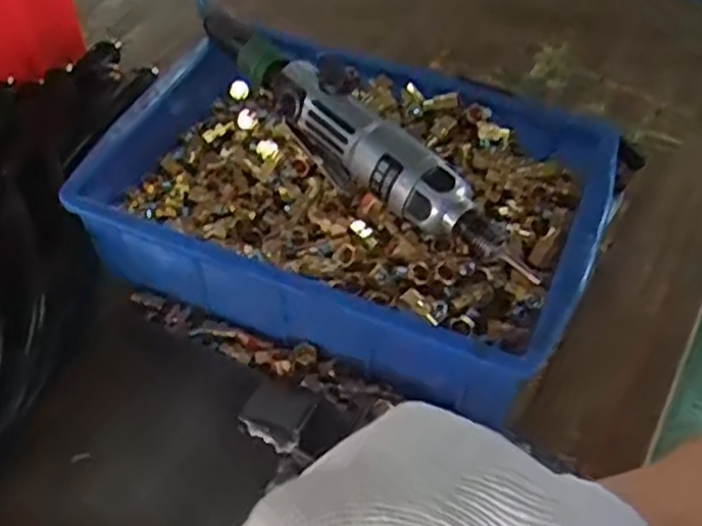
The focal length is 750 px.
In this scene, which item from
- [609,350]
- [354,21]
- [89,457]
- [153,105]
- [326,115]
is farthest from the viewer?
[354,21]

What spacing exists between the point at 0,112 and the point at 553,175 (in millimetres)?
377

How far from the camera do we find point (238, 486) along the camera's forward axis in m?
0.395

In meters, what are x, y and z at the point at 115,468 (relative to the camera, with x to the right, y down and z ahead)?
(-0.125, 0.110, 0.399)

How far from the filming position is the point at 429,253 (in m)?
0.434

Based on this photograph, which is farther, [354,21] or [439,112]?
[354,21]

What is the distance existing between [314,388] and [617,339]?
28.2 centimetres

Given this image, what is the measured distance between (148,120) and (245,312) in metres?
0.157

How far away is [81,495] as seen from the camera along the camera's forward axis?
39.0cm

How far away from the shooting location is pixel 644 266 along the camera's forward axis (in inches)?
19.96

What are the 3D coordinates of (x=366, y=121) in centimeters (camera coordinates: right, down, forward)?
(1.0, -8.6, 45.6)

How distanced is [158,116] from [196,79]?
44 millimetres

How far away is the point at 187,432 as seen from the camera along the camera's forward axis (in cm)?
41.1

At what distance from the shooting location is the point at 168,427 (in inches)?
16.22

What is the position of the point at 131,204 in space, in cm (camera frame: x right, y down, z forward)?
(-13.9, -3.7, 47.2)

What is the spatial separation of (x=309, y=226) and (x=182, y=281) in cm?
8.5

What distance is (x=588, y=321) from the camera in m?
0.589

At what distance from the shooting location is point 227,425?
414 mm

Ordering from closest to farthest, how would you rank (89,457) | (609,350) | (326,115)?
(89,457) → (326,115) → (609,350)

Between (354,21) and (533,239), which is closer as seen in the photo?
(533,239)

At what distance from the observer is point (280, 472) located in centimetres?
40.0

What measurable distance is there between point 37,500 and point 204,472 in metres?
0.086
